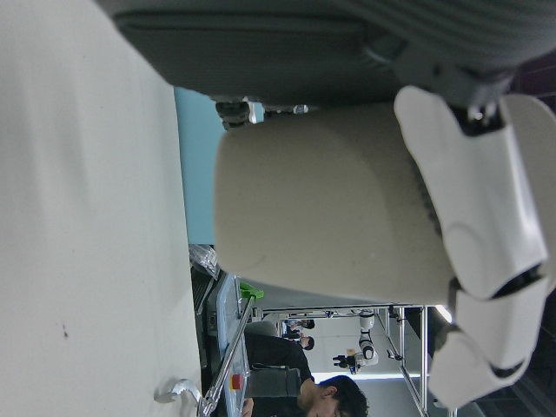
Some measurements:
Q1. Looking at this photo, is the spot at (x=514, y=359) farther from the camera than the spot at (x=8, y=270)? (yes/no)
A1. no

Q2. How far is the spot at (x=73, y=208) from me, looking through this camera, in cm? Leave out the unit.
A2. 28.9

Q3. What depth would a depth sensor at the camera report for the spot at (x=439, y=67), in cm? Leave out the unit.
A3. 6.8

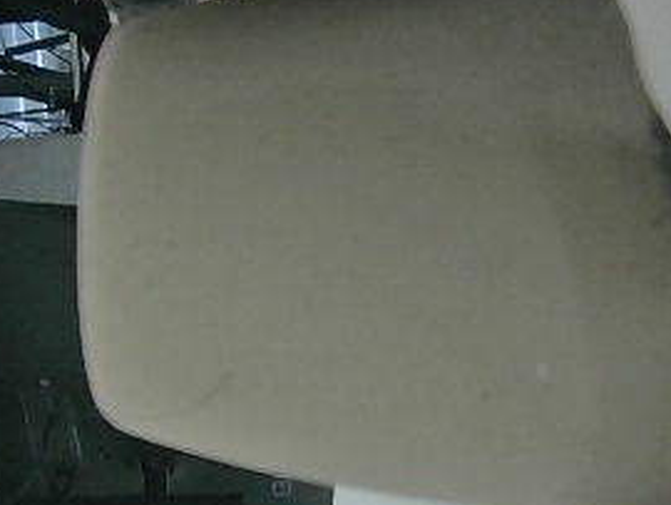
Q4. How far is the spot at (x=490, y=449) from me, looking through this camera, in cm? Leave out the unit.
A4. 10.4

Q5. What depth would a depth sensor at the camera report for the spot at (x=423, y=359), in cm? Leave out the unit.
A5. 10.4

